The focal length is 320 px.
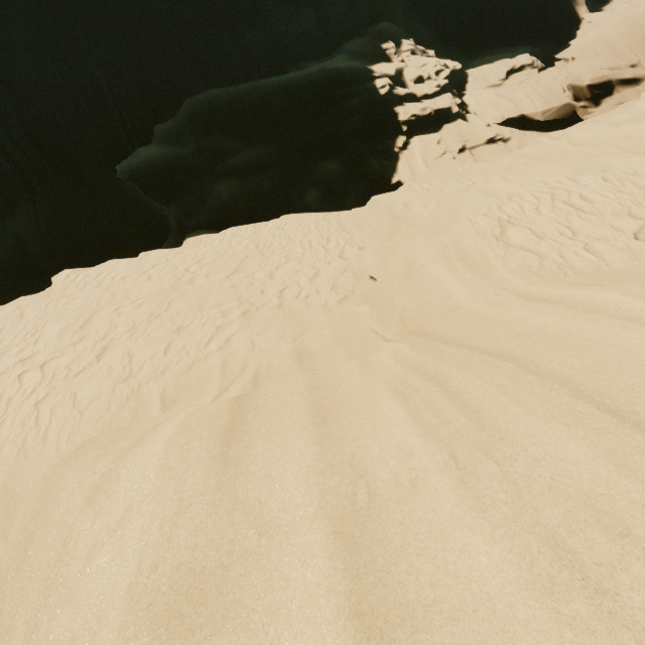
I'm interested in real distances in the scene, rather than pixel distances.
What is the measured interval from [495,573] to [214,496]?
1563 mm

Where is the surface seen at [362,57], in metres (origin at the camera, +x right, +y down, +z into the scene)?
(2.15, -14.32, 17.45)

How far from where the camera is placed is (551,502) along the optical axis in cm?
151

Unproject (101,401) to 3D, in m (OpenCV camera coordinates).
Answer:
(-3.84, 1.37, 5.60)

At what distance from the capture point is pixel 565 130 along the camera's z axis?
9945 millimetres

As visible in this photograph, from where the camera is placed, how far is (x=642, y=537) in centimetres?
130

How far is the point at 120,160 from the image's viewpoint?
61.4 feet

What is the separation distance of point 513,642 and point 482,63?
1061 inches

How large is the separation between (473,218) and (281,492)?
16.1ft

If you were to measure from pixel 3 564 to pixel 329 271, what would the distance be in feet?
24.0

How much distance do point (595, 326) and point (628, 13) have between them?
25.5 meters

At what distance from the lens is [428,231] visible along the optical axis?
594 centimetres

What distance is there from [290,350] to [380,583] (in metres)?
4.61

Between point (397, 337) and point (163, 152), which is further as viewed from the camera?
point (163, 152)

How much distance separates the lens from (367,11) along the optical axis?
19109 mm

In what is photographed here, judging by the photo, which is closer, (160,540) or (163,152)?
(160,540)

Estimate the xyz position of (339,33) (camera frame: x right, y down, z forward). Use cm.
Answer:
(97, -1677, 1873)

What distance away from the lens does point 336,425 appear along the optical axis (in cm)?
226

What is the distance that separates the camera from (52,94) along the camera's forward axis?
16531 mm

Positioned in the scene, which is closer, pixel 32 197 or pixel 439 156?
pixel 439 156

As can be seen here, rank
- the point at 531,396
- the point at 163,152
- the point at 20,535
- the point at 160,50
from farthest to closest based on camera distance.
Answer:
the point at 160,50
the point at 163,152
the point at 20,535
the point at 531,396

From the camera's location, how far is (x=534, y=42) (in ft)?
68.6

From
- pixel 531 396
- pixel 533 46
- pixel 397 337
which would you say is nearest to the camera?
pixel 531 396
